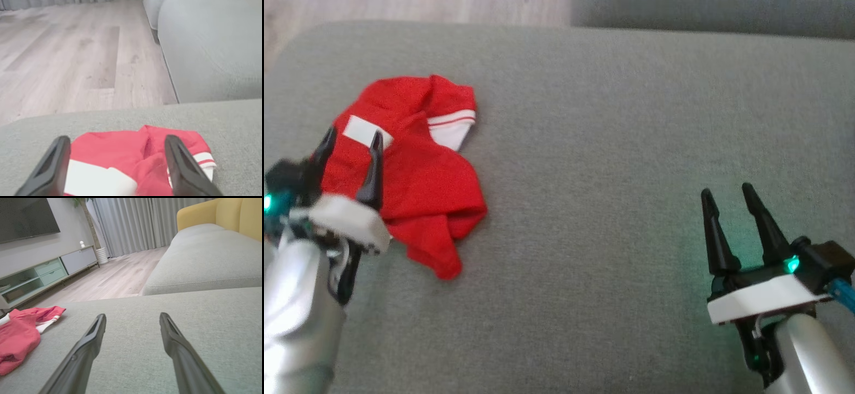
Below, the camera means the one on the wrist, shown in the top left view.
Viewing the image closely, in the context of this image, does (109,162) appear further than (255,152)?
No

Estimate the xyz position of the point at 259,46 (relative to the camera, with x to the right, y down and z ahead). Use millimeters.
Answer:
(309, -123, 614)

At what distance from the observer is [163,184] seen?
0.582ft

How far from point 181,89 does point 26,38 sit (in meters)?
1.69

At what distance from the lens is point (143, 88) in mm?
1199

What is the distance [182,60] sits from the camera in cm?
83.7

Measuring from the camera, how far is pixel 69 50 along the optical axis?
1.75 m

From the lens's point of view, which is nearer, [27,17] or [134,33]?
[134,33]

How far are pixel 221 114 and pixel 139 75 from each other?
3.275ft

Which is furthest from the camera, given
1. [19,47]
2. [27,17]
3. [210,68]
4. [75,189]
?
[27,17]

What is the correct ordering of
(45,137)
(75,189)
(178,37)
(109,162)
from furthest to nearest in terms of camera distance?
(178,37) → (45,137) → (109,162) → (75,189)

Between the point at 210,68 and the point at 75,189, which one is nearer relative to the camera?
the point at 75,189

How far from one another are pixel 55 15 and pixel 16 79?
167.7cm

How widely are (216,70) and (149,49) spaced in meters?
1.11

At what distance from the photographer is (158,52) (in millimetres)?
1616

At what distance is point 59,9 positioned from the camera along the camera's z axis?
3.04 m

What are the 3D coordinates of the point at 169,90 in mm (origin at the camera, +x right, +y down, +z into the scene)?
(185, -34, 1177)

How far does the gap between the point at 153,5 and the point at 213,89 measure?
1.27m

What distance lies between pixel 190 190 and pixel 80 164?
0.12 m

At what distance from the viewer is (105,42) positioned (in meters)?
1.83

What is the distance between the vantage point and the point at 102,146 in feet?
0.72

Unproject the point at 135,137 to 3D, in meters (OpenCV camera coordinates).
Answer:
(0.005, 0.042, 0.253)

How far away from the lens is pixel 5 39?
2.09 meters
